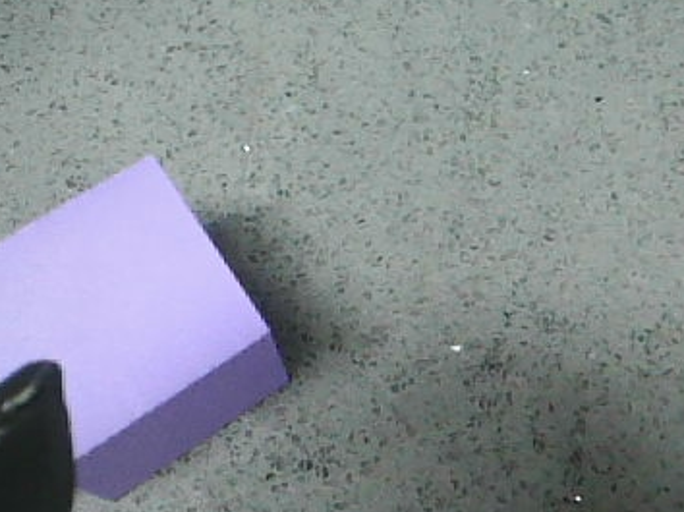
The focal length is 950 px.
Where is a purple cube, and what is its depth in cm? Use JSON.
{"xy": [114, 286], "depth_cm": 24.0}
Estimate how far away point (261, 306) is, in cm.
29.8
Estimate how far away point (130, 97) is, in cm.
32.8
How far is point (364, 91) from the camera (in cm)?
33.1
